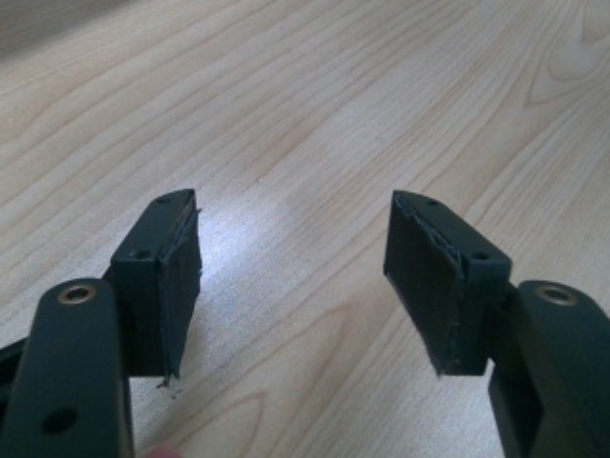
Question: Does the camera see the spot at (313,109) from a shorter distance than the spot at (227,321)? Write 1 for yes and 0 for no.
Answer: 0

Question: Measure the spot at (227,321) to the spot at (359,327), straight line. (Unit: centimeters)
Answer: Around 4.3 cm, point to point.

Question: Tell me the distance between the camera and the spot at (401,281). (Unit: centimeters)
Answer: I'd say 10.5 cm.

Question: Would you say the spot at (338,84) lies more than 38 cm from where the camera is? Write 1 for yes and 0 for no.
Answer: 0

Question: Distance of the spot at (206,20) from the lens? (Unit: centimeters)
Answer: About 18.3 cm from the camera.

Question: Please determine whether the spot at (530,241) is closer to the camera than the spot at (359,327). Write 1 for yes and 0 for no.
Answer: 0

